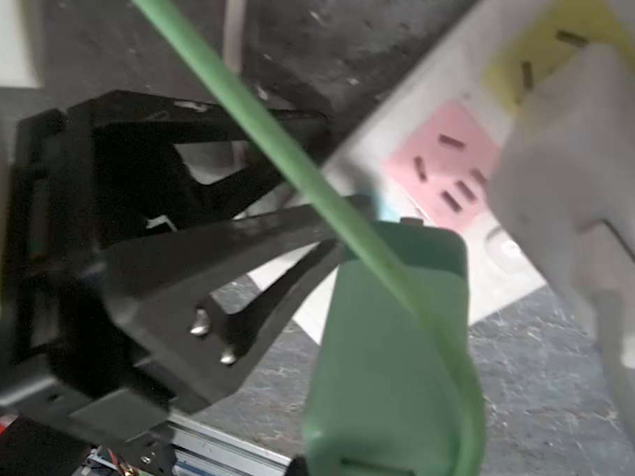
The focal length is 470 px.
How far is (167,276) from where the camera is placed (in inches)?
5.10

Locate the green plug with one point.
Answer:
[389, 346]

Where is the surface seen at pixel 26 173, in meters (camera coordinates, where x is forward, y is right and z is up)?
(0.157, -0.087, 0.019)

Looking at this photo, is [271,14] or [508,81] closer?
[508,81]

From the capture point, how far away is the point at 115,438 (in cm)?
15.0

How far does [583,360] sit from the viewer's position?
0.19 meters

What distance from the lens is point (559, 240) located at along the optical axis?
0.280 ft

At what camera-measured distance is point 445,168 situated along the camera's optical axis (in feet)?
0.47

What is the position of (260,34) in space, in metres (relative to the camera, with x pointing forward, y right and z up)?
(0.182, -0.021, 0.074)

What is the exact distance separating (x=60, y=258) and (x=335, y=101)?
103mm

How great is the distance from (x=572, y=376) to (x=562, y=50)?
144mm

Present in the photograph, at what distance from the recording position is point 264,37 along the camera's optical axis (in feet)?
0.60

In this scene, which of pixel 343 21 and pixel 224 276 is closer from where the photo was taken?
pixel 224 276

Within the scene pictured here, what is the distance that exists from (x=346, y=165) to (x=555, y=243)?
88 mm

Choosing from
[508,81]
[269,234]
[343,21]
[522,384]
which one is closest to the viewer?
[508,81]

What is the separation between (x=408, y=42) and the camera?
157mm

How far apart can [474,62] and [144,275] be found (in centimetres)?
10.2

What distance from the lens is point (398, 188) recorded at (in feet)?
0.51
